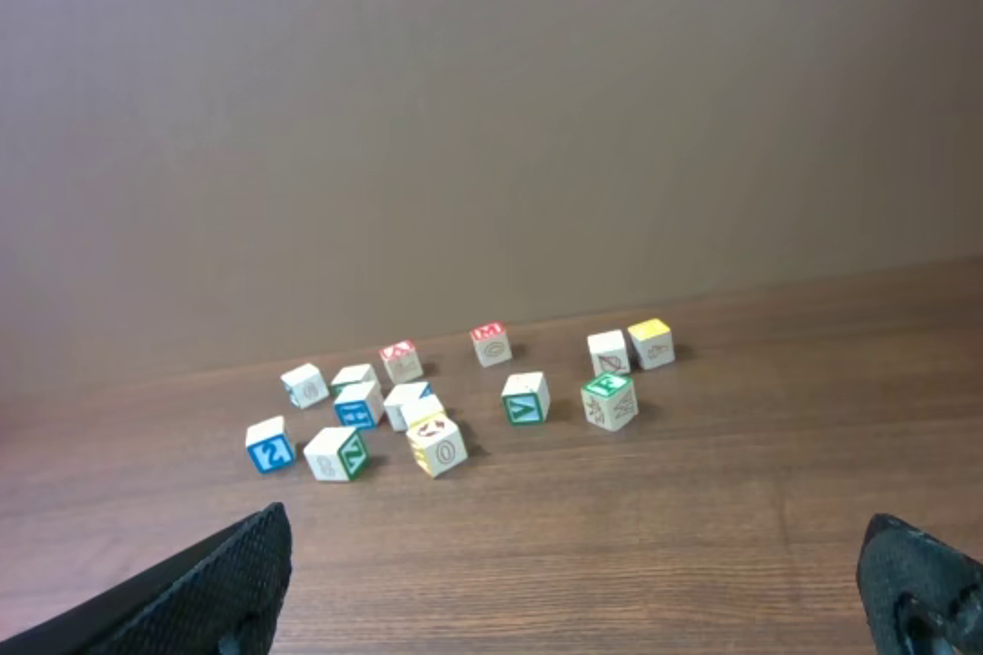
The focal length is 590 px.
**Which side of the pale cube @ (x=335, y=452), left or right, should a spoon go if it must sit between the pale cube @ (x=335, y=452) and the green-faced cube @ (x=607, y=393) in the picture? Answer in JSON.**
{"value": "right"}

**Tallying items from right to left across the image, does the pale cube @ (x=335, y=452) get tallied before the green-faced cube @ (x=607, y=393)? Answer in JSON.**
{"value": "no"}

